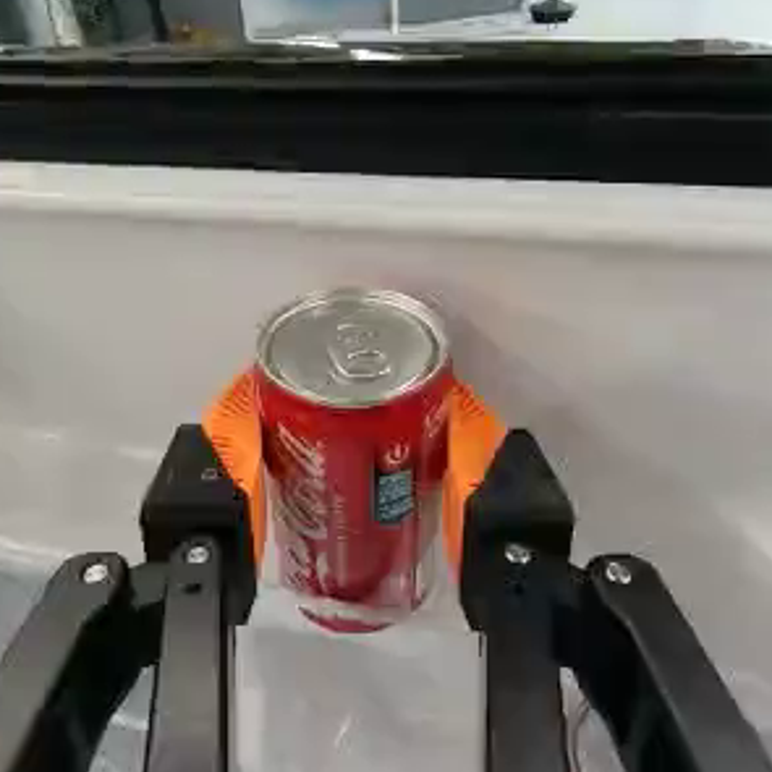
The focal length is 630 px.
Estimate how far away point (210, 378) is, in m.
0.239
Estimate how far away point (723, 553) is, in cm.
21.6
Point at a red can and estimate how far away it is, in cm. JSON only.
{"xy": [354, 477], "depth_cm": 16.8}
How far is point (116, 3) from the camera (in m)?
3.039
